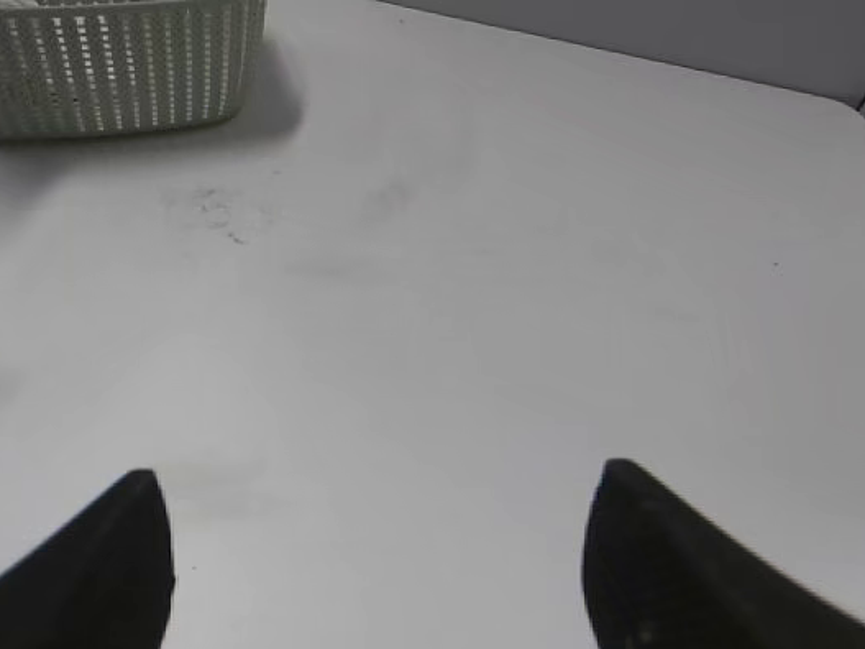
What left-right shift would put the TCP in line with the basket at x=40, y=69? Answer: Around 17.8cm to the left.
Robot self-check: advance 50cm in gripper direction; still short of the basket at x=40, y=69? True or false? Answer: false
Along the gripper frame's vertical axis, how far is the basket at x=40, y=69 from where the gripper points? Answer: Around 3.6cm up, I think.
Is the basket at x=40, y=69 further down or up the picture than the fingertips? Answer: In the picture, the basket at x=40, y=69 appears further up.
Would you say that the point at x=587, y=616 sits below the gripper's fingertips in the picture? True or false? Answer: True.
